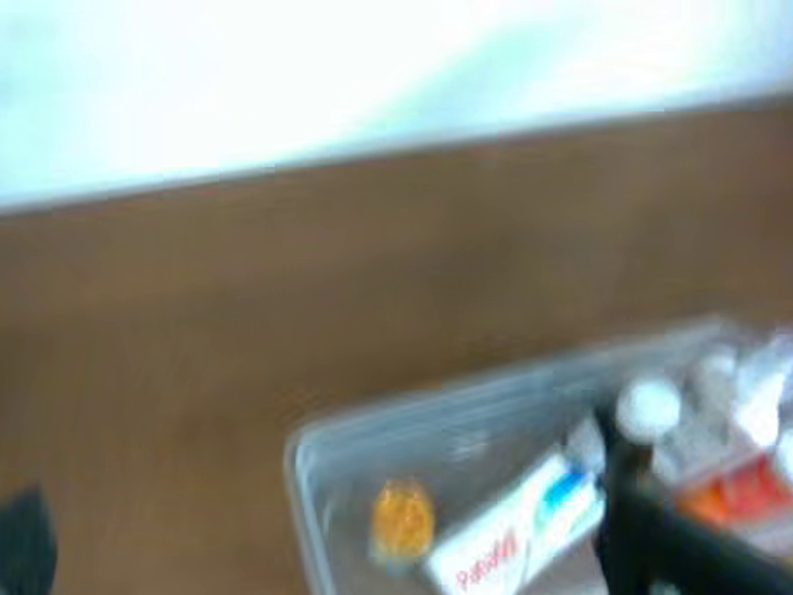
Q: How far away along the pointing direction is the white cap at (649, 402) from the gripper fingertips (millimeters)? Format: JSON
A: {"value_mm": 203}
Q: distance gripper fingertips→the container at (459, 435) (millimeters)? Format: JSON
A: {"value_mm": 325}
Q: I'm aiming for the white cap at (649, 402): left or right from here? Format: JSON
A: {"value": "right"}
